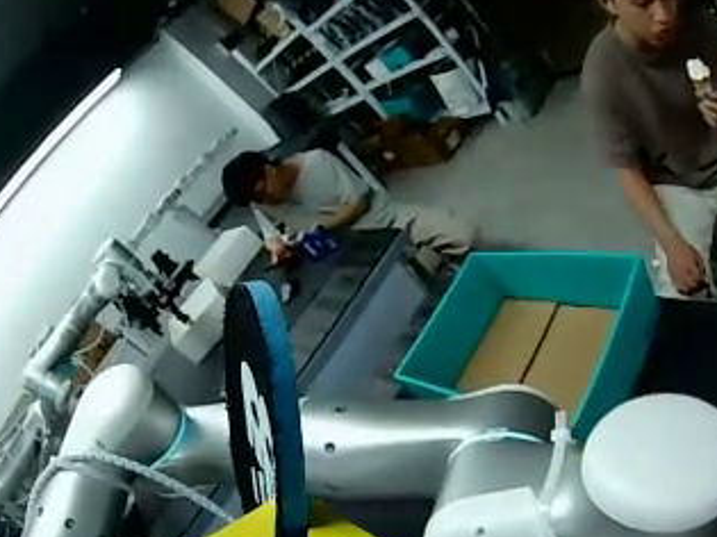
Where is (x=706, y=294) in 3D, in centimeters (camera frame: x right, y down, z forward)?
(83.0, 3.0, 91.4)

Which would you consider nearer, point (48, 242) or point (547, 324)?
point (547, 324)

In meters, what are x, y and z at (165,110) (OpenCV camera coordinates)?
(-1.880, -1.645, 4.358)

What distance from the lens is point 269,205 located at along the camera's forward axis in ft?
6.63

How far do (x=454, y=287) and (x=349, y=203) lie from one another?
1224mm

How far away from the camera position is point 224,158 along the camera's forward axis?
4.24 meters

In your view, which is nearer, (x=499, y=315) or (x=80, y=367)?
(x=499, y=315)

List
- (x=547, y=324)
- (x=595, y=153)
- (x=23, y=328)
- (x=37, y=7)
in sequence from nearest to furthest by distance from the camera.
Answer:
(x=547, y=324)
(x=595, y=153)
(x=37, y=7)
(x=23, y=328)

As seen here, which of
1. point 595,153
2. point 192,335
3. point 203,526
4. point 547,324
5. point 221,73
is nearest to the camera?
point 547,324

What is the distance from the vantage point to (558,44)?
352.5 centimetres

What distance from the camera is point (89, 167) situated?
157.34 inches

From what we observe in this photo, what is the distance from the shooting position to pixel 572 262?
75.8 cm

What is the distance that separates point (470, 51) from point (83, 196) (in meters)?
3.59

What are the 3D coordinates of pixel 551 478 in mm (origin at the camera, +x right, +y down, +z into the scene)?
(121, 122, 252)

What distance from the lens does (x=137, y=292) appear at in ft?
5.11

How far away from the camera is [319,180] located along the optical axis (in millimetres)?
2045

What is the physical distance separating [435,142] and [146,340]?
9.741ft

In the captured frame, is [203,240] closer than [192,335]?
No

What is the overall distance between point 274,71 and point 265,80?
150 mm

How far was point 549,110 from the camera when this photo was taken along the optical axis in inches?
122.58

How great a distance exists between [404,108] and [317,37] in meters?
0.96

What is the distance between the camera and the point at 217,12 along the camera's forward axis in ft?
15.03

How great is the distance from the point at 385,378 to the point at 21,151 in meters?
4.38
